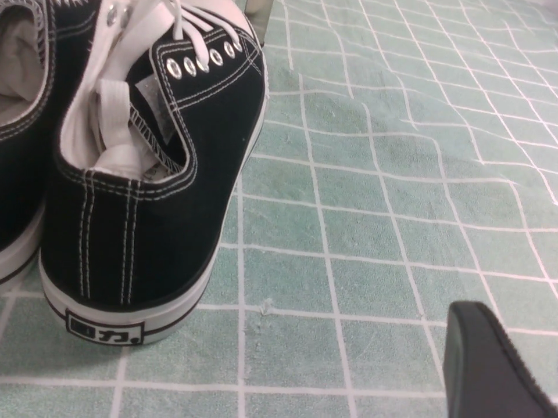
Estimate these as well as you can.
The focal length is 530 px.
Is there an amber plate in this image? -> no
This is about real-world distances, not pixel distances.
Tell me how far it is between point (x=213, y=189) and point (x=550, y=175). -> about 0.291 meters
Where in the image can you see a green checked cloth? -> (x=397, y=232)
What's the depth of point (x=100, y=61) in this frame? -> about 0.237 meters
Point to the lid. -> I'd need a view that shows the lid, and this one doesn't.
